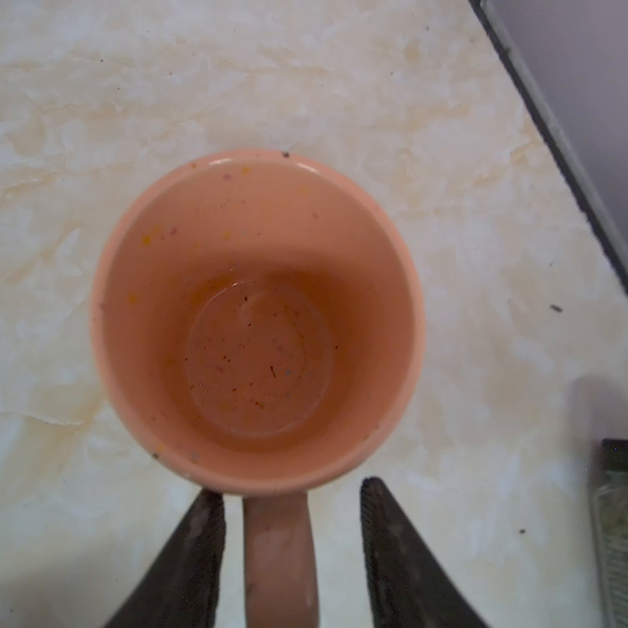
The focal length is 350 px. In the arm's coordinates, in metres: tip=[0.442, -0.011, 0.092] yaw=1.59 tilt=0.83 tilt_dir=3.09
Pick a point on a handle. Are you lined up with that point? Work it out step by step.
Handle: at (281, 587)
Where the gripper would land if lowered straight down: (285, 499)
Gap right in the picture ≈ -0.001 m
Gap up in the picture ≈ -0.016 m
Picture right, in the arm's axes = (cos(yaw), sin(yaw)) = (cos(1.59), sin(1.59)) = (-0.019, 1.000)
Picture up, in the arm's axes = (-sin(yaw), cos(yaw)) = (-1.000, -0.019)
Move = gap right · picture right + gap up · picture up = -0.001 · (-0.019, 1.000) + (-0.016) · (-1.000, -0.019) = (0.016, -0.001) m
New position = tip + move = (0.442, -0.011) + (0.016, -0.001) = (0.458, -0.012) m
Length of the move = √(0.016² + (-0.001)²) = 0.016 m
Lined up (within 0.02 m)? 0.016 < 0.02, so yes
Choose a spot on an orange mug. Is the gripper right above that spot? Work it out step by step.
Orange mug: at (260, 328)
Where the gripper would land if lowered straight down: (285, 499)
Gap right in the picture ≈ -0.008 m
Gap up in the picture ≈ 0.064 m
Picture right, in the arm's axes = (cos(yaw), sin(yaw)) = (cos(1.59), sin(1.59)) = (-0.019, 1.000)
Picture up, in the arm's axes = (-sin(yaw), cos(yaw)) = (-1.000, -0.019)
Move = gap right · picture right + gap up · picture up = -0.008 · (-0.019, 1.000) + 0.064 · (-1.000, -0.019) = (-0.064, -0.009) m
New position = tip + move = (0.442, -0.011) + (-0.064, -0.009) = (0.378, -0.020) m
Length of the move = √((-0.064)² + (-0.009)²) = 0.065 m
Lined up (within 0.02 m)? 0.065 ≥ 0.02, so no
